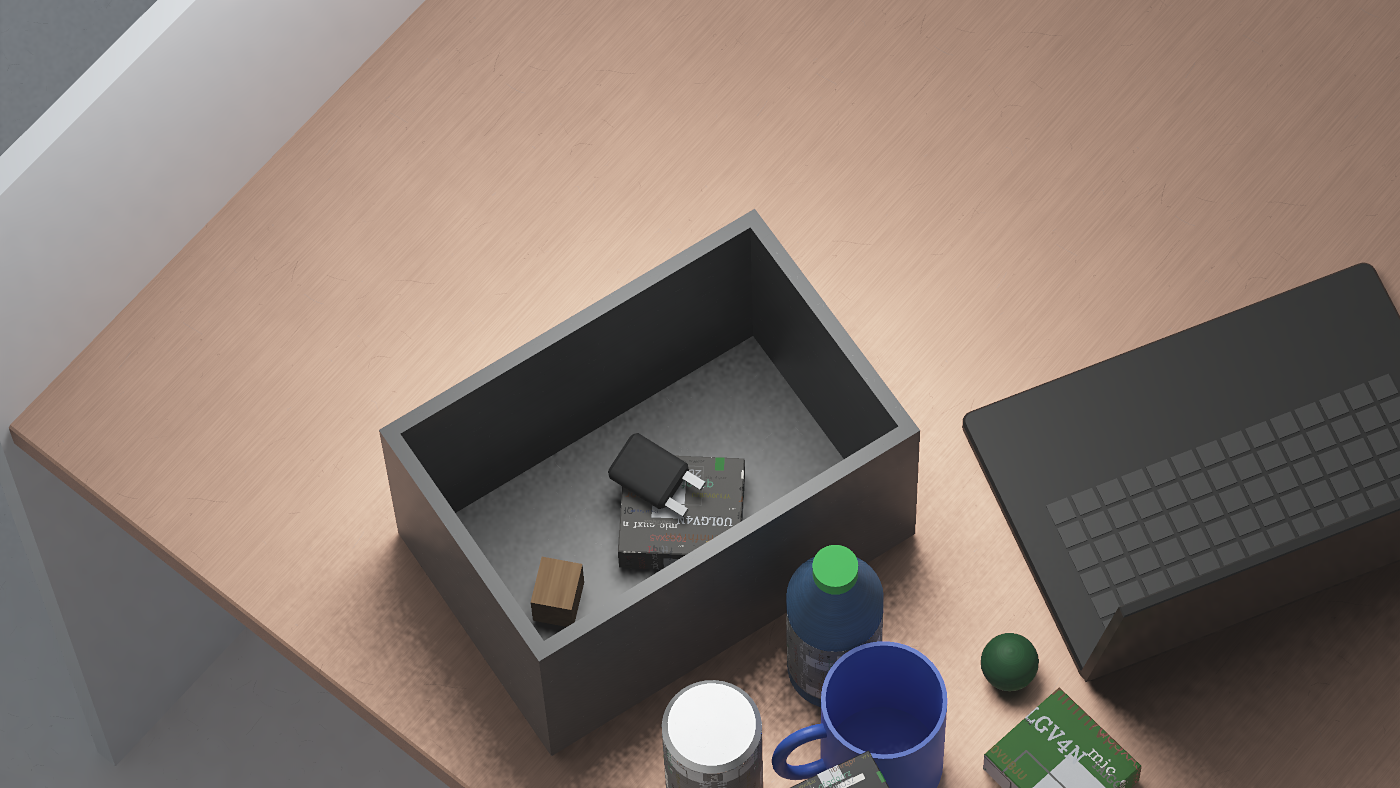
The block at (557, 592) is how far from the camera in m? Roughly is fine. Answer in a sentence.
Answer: The depth of the block at (557, 592) is 3.3 metres.
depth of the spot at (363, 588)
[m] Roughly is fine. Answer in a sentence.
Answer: The spot at (363, 588) lies at roughly 3.4 metres from the camera.
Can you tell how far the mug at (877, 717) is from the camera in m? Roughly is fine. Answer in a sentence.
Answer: Measured from the camera, the mug at (877, 717) is 3.3 metres away.
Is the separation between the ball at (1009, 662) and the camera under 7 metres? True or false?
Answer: True
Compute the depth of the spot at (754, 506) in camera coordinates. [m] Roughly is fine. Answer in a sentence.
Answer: In this image, the depth of the spot at (754, 506) is roughly 3.4 metres.
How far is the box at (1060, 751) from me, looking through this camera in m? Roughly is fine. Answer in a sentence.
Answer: The z-distance from the camera to the box at (1060, 751) is 3.3 metres.
